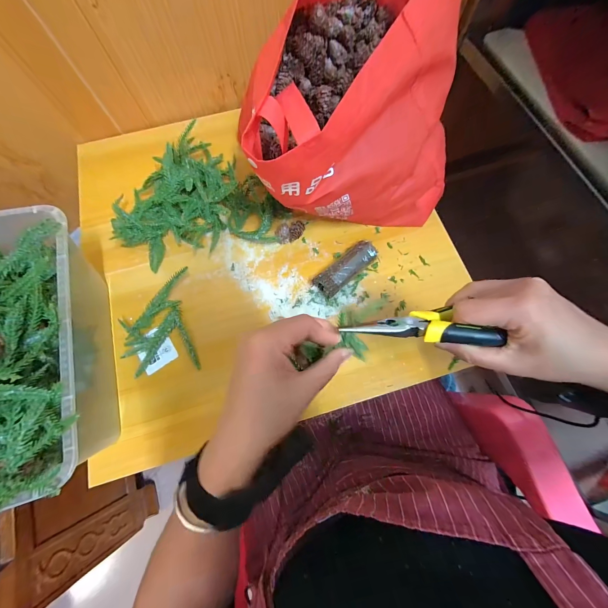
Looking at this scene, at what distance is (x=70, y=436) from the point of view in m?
0.234

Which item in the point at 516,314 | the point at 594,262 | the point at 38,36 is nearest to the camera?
the point at 516,314

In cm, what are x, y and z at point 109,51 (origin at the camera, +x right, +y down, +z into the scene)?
(-30.6, -39.9, 42.1)

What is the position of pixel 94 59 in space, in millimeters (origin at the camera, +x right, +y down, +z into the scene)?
(-332, -388, 423)

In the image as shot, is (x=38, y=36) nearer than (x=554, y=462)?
No

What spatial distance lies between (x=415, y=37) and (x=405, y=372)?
0.394 metres

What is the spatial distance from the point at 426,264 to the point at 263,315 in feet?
0.897

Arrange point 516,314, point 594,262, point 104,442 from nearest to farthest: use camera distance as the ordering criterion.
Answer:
point 516,314 < point 104,442 < point 594,262

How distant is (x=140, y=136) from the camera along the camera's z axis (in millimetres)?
551

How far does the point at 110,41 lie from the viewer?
41.1cm

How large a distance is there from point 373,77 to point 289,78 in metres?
0.177

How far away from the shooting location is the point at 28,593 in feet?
1.365

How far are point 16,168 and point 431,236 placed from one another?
32.31 inches

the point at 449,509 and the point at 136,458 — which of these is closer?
the point at 449,509

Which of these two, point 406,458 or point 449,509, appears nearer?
point 449,509

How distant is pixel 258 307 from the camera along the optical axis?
41.1cm

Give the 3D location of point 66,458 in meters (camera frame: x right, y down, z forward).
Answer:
(-0.202, 0.131, 0.226)

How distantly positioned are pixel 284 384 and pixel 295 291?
0.249m

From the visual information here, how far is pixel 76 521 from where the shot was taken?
530 millimetres

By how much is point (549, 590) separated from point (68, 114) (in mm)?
829

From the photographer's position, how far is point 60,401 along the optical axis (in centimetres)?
23.9

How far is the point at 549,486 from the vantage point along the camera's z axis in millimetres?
341

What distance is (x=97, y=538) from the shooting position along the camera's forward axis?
55.3 centimetres
